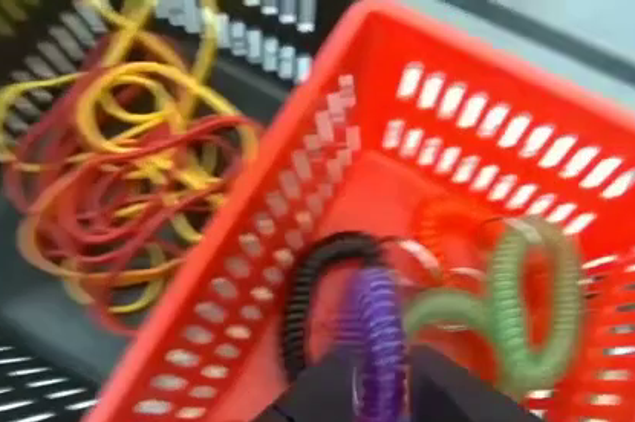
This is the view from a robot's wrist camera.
Are the jaws located right of the red basket at pixel x=423, y=116 in this frame?
[A] No
[B] Yes
=> A
In the camera frame, which vertical direction should the end effector take to reach the red basket at pixel x=423, y=116: down or up?
[A] down
[B] up
=> B
